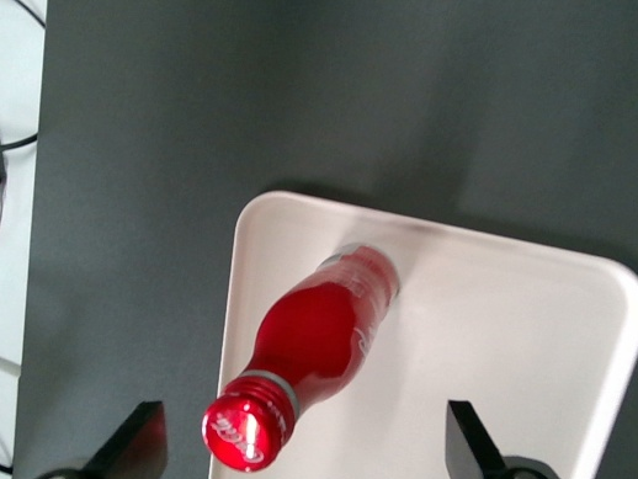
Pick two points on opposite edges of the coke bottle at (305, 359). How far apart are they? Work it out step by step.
Real size: about 4.6 cm
Endpoints: (259, 329), (345, 386)
Size in pixels = sqrt((345 - 259)^2 + (386 - 329)^2) = 103 px
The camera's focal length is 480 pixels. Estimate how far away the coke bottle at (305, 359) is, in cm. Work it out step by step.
Distance from the camera = focal length * real size / size in pixels = 480 * 4.6 / 103 = 21.4 cm
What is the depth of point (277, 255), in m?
0.34
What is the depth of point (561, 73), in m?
0.28
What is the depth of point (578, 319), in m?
0.30
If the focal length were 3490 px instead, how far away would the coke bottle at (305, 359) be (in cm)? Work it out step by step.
Distance from the camera = focal length * real size / size in pixels = 3490 * 4.6 / 103 = 155.9 cm
